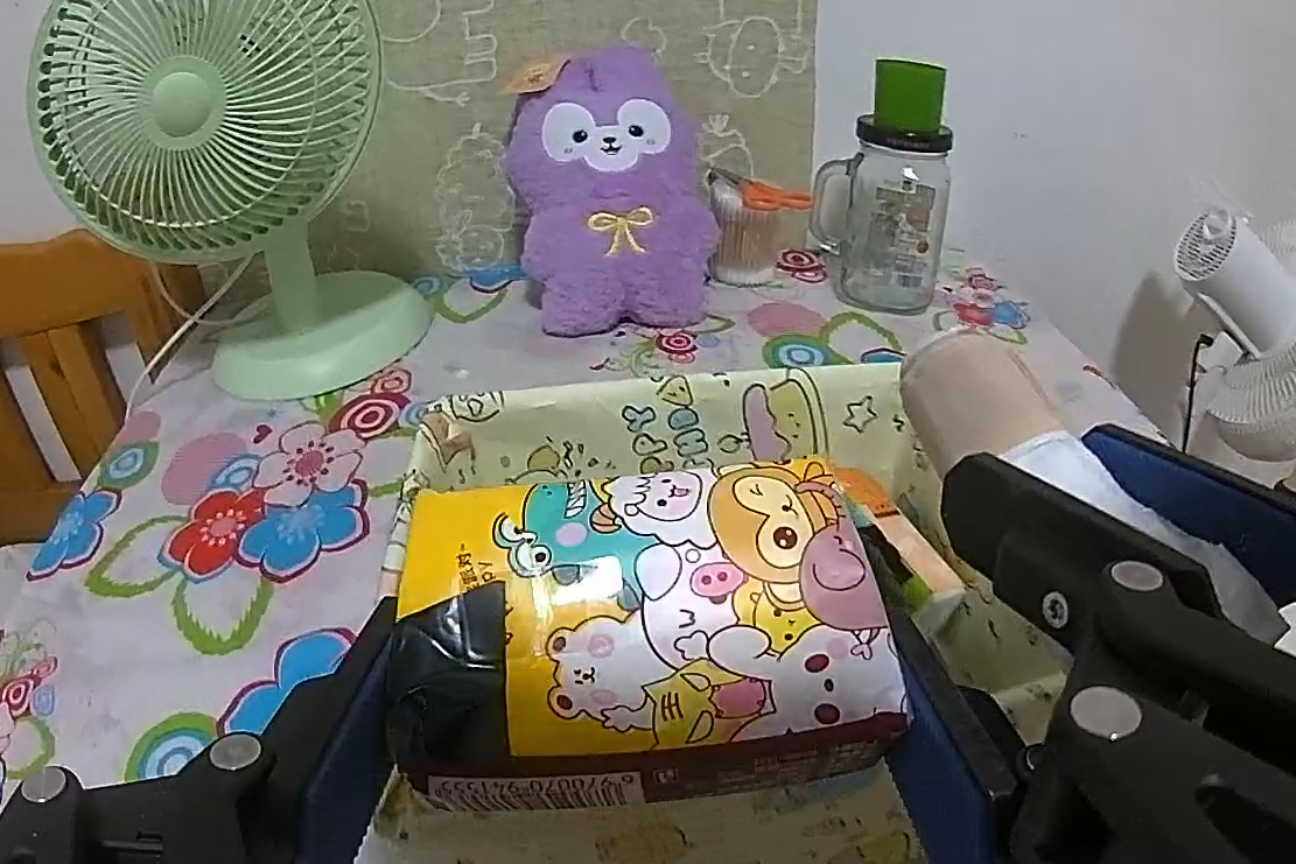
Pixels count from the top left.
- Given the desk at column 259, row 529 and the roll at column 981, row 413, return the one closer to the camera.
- the roll
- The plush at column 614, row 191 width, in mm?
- about 132mm
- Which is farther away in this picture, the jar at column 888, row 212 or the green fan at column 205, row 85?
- the jar
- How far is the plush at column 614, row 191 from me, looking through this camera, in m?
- about 0.466m
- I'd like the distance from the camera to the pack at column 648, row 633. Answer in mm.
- about 98mm
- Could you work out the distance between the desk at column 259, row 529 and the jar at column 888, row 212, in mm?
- about 452mm
